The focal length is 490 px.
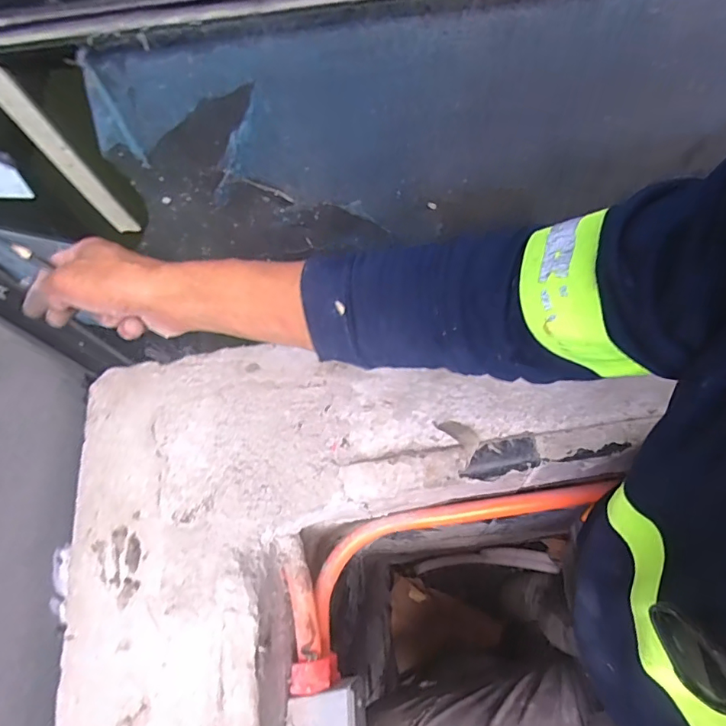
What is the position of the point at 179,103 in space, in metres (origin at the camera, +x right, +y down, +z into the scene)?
(-0.170, -0.245, 0.514)

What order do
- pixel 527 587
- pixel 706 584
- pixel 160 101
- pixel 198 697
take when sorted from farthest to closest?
pixel 527 587, pixel 160 101, pixel 198 697, pixel 706 584

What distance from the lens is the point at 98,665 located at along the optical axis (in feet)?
1.242

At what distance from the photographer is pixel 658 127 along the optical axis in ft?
1.786

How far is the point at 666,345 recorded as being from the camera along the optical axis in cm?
21.8

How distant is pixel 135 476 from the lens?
43.4 cm

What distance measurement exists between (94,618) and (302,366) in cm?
25.1

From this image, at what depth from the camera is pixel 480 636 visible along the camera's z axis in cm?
127.3

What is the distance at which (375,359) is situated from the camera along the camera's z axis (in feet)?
1.240

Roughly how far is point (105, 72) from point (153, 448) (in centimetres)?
33.4

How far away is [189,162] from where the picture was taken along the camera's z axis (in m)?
0.577

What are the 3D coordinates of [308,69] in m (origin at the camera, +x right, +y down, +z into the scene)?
(-0.045, -0.269, 0.484)

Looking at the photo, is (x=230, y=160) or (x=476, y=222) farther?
(x=476, y=222)

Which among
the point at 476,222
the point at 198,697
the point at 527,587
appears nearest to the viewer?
the point at 198,697

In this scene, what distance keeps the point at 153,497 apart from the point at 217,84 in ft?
1.246

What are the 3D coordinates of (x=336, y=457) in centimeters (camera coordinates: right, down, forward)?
(-1.9, 8.0, 40.9)

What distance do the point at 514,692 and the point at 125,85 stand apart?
0.707m

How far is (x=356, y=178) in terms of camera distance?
0.607 m

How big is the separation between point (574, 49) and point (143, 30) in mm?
388

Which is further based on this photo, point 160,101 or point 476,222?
point 476,222

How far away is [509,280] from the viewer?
0.994ft

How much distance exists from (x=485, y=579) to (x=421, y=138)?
120.8 centimetres

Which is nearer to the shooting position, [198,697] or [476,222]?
[198,697]
